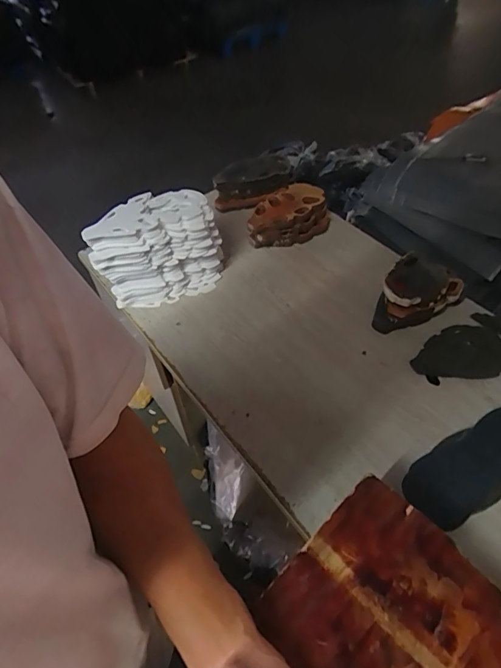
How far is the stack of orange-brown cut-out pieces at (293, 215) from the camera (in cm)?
101.2
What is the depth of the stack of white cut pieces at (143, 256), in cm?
86.0
